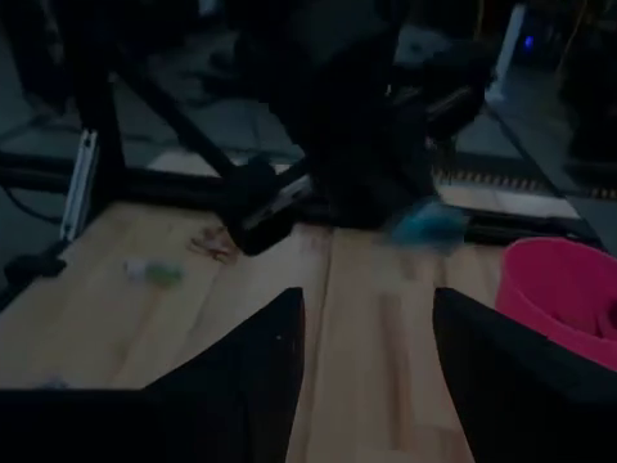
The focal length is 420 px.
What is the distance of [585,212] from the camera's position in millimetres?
2499

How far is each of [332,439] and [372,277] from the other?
224mm

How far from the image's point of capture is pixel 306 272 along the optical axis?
53.5 cm

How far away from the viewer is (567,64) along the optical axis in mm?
3867

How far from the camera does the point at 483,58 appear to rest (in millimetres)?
233

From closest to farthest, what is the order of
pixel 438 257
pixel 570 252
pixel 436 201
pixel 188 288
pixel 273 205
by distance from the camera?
pixel 436 201 → pixel 273 205 → pixel 570 252 → pixel 188 288 → pixel 438 257

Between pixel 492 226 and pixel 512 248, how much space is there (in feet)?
0.848

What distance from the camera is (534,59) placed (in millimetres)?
4060

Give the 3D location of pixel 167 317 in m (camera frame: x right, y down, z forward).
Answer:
(-0.150, 0.092, 0.457)

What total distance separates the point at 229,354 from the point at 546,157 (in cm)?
367.6

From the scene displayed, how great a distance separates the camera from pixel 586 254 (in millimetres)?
415

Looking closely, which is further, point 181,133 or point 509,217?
point 509,217

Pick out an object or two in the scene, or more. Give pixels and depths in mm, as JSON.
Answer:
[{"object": "teal candy", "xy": [420, 224], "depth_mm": 207}, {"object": "pink bucket", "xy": [584, 302], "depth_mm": 425}]

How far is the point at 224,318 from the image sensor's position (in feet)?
1.508

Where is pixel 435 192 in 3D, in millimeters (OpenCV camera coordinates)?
(67, -21, 216)

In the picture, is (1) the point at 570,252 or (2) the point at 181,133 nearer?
(1) the point at 570,252

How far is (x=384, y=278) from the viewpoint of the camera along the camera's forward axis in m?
0.533

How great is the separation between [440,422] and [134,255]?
40.6 cm
